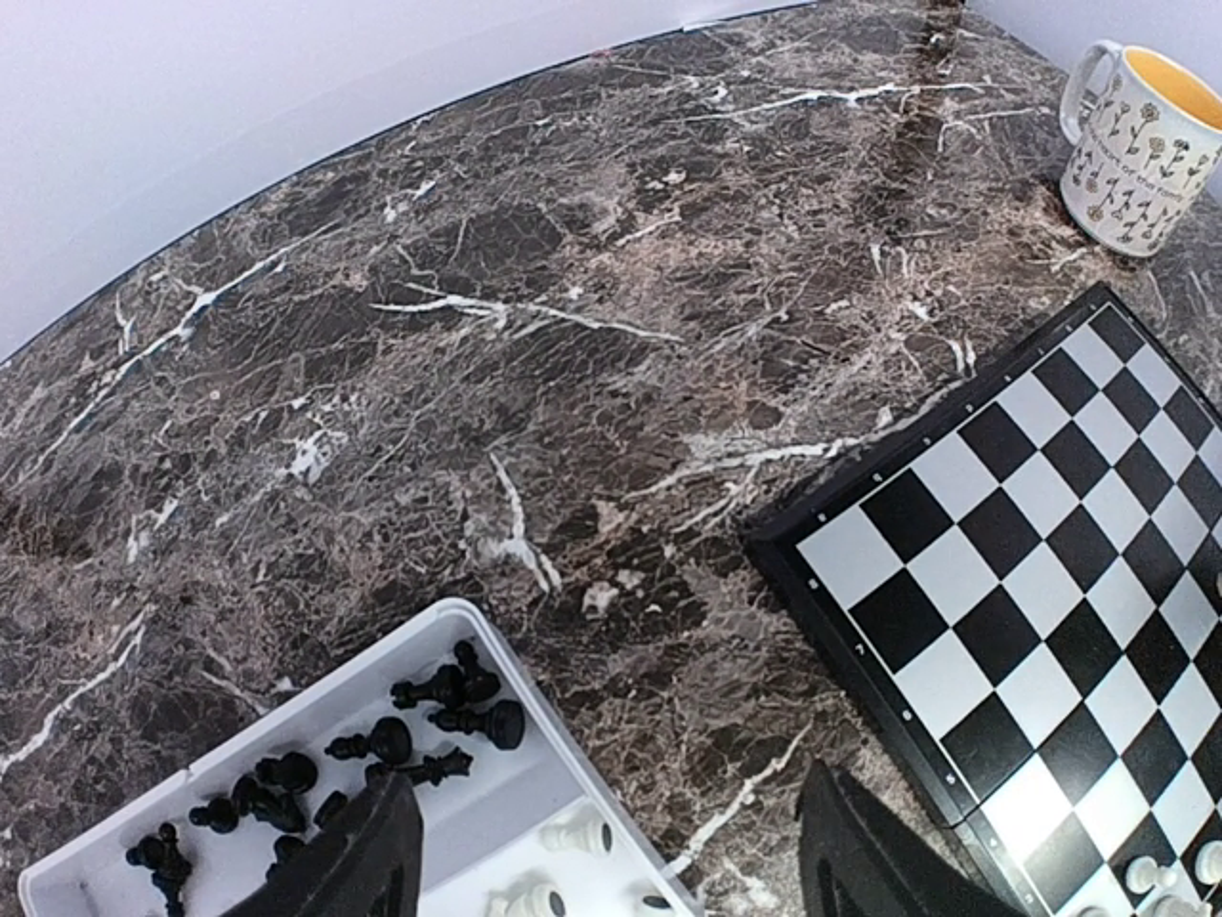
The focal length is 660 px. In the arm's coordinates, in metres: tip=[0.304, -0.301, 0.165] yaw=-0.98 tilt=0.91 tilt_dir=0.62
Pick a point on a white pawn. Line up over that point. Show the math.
White pawn: at (587, 835)
Going straight down, the gripper lands at: (628, 795)
Gap right in the image ≈ -0.015 m
Gap up in the image ≈ -0.015 m
Image right, in the arm's axes = (cos(yaw), sin(yaw)) = (cos(-0.98), sin(-0.98)) = (0.557, -0.830)
Image up, in the arm's axes = (-sin(yaw), cos(yaw)) = (0.830, 0.557)
Move = gap right × image right + gap up × image up = -0.015 × (0.557, -0.830) + (-0.015) × (0.830, 0.557) = (-0.021, 0.004) m
Goal = tip + move = (0.304, -0.301) + (-0.021, 0.004) = (0.283, -0.297) m
Length of the move = √((-0.021)² + 0.004²) = 0.021 m
Already lined up (within 0.02 m)? 0.021 ≥ 0.02, so no
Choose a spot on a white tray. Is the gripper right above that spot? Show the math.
White tray: at (485, 816)
Going straight down, the gripper lands at: (628, 795)
Gap right in the image ≈ -0.054 m
Gap up in the image ≈ -0.009 m
Image right, in the arm's axes = (cos(yaw), sin(yaw)) = (cos(-0.98), sin(-0.98)) = (0.557, -0.830)
Image up, in the arm's axes = (-sin(yaw), cos(yaw)) = (0.830, 0.557)
Move = gap right × image right + gap up × image up = -0.054 × (0.557, -0.830) + (-0.009) × (0.830, 0.557) = (-0.038, 0.040) m
Goal = tip + move = (0.304, -0.301) + (-0.038, 0.040) = (0.266, -0.261) m
Length of the move = √((-0.038)² + 0.040²) = 0.055 m
Lined up (within 0.02 m)? 0.055 ≥ 0.02, so no
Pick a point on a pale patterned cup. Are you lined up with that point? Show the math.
Pale patterned cup: at (1135, 195)
Going straight down, the gripper lands at: (628, 795)
Gap right in the image ≈ 0.325 m
Gap up in the image ≈ 0.277 m
Image right, in the arm's axes = (cos(yaw), sin(yaw)) = (cos(-0.98), sin(-0.98)) = (0.557, -0.830)
Image up, in the arm's axes = (-sin(yaw), cos(yaw)) = (0.830, 0.557)
Move = gap right × image right + gap up × image up = 0.325 × (0.557, -0.830) + 0.277 × (0.830, 0.557) = (0.411, -0.115) m
Goal = tip + move = (0.304, -0.301) + (0.411, -0.115) = (0.715, -0.416) m
Length of the move = √(0.411² + (-0.115)²) = 0.427 m
Lined up (within 0.02 m)? 0.427 ≥ 0.02, so no
